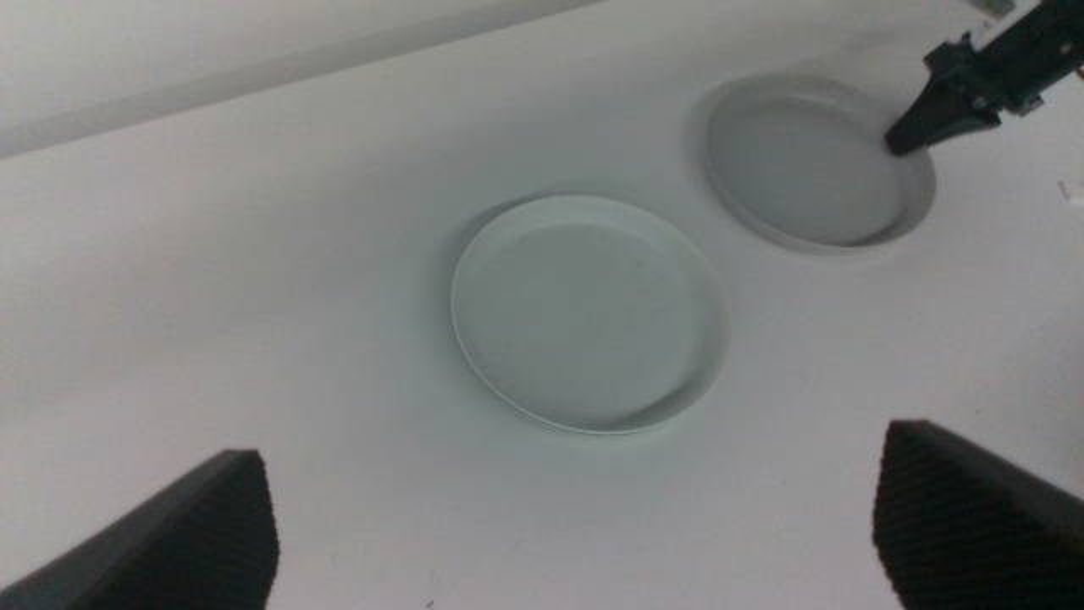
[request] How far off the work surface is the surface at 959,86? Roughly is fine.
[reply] 8 centimeters.
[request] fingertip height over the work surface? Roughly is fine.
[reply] 33 centimeters.
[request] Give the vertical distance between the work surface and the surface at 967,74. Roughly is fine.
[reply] 10 centimeters.
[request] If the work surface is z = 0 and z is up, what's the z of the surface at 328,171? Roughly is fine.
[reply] 0 centimeters.
